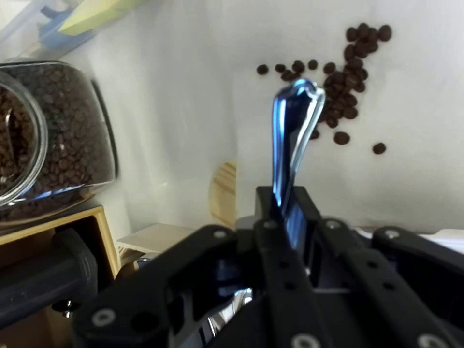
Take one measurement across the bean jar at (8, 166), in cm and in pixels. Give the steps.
Real size: about 15.6 cm
Endpoints: (7, 63), (10, 225)
Apparent size = sqrt((10 - 7)^2 + (225 - 63)^2) = 162 px
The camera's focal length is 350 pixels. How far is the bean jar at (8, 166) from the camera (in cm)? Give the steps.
Distance from the camera = focal length * real size / apparent size = 350 * 15.6 / 162 = 33.7 cm
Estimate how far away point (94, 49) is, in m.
0.414
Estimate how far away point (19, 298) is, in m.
0.381
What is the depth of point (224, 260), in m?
0.117
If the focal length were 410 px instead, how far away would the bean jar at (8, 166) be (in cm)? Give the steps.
Distance from the camera = focal length * real size / apparent size = 410 * 15.6 / 162 = 39.5 cm
